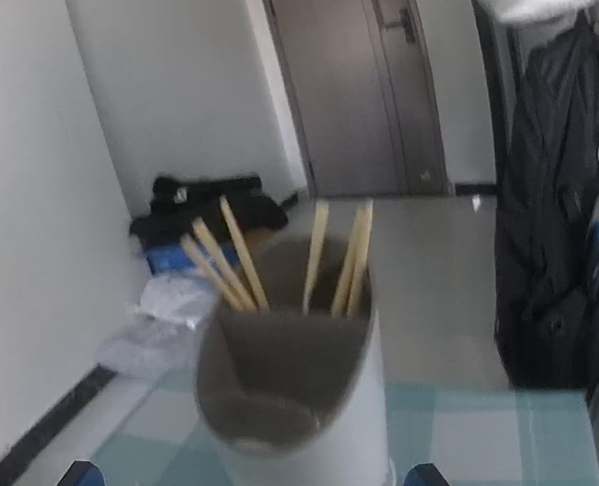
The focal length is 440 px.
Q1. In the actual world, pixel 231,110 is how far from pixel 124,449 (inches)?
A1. 76.0

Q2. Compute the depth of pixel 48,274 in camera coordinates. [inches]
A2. 41.8

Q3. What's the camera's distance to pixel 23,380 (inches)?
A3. 37.0

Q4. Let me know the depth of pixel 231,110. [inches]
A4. 81.7

